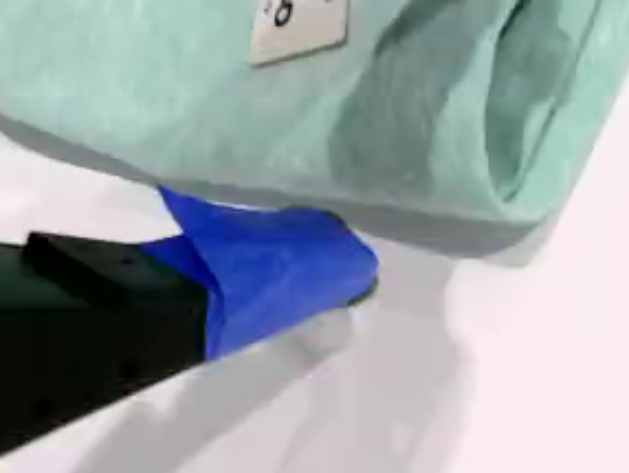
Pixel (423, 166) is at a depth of 8.7 cm.
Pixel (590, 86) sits 8.7 cm from the camera.
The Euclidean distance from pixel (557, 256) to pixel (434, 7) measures 2.8 cm.
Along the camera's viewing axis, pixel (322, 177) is 9.6 cm out.
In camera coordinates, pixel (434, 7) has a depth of 8.8 cm.
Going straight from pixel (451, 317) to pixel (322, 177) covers 2.1 cm.
